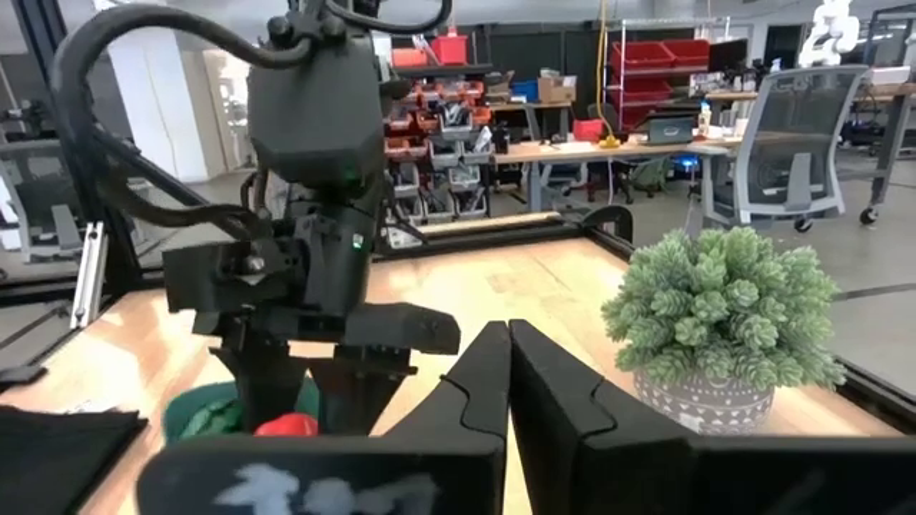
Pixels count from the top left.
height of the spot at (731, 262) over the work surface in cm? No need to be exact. about 13 cm
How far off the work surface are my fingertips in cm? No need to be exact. about 19 cm
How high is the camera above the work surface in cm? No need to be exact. about 25 cm
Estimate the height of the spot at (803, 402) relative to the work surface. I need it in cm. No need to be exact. about 0 cm
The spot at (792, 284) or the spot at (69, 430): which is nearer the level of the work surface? the spot at (69, 430)
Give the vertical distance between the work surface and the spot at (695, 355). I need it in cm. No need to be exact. about 8 cm
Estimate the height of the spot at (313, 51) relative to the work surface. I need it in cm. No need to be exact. about 26 cm
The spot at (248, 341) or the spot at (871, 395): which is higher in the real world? the spot at (248, 341)
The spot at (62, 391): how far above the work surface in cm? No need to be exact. about 0 cm
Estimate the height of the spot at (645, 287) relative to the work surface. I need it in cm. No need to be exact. about 11 cm
